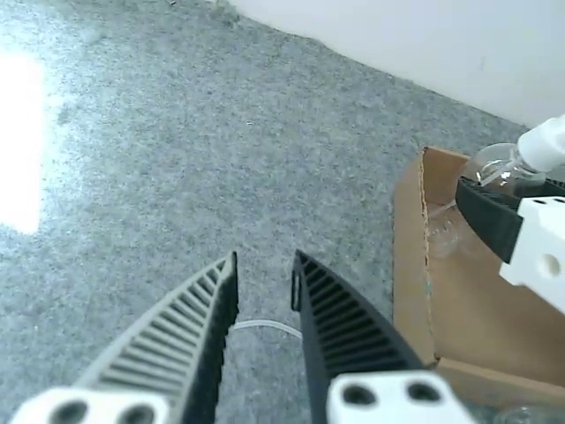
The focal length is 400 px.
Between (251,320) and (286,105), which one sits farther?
(286,105)

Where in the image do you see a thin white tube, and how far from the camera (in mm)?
(265, 322), 228 mm

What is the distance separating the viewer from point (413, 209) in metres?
0.284

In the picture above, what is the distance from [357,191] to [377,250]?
48 mm

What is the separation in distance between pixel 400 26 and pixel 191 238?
12.77 inches

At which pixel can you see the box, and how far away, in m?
(416, 229), 0.271 m

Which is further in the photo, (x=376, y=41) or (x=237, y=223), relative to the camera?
(x=376, y=41)

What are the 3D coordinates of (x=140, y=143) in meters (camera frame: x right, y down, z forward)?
(-0.101, -0.050, 0.282)

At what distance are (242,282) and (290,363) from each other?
5.4 cm

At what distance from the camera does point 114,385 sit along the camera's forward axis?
0.079 m

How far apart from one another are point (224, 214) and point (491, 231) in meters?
0.156

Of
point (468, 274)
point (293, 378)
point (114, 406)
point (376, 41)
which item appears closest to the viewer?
point (114, 406)

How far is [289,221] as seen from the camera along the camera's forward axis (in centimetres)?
26.7

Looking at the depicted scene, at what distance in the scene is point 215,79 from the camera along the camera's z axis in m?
0.335

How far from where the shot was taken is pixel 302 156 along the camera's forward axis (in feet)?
0.985

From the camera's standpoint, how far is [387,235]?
11.12 inches

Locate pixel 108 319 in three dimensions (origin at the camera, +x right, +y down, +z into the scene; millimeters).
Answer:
(-95, 57, 216)

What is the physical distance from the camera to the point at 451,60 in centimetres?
42.6

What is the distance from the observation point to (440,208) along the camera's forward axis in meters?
0.326
